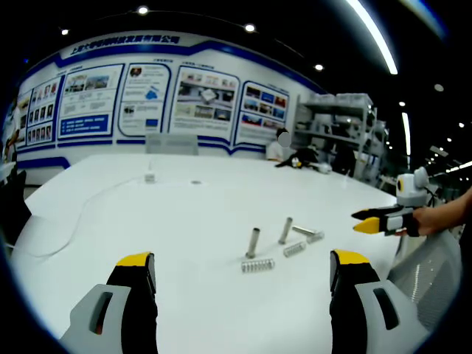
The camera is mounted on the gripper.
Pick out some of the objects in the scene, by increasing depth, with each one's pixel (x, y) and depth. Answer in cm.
metal spring: [251, 266], 21.6 cm
metal cylindrical pin: [251, 253], 24.3 cm
metal spring: [289, 251], 26.1 cm
metal cylindrical pin: [282, 240], 29.2 cm
metal spring: [318, 235], 32.9 cm
metal cylindrical pin: [307, 232], 33.6 cm
small white box: [149, 177], 45.2 cm
grey mesh chair: [155, 142], 98.1 cm
metal storage shelf: [364, 113], 152.8 cm
small white box: [363, 100], 155.9 cm
small white box: [341, 99], 192.1 cm
small white box: [329, 98], 213.6 cm
small white box: [314, 98], 244.1 cm

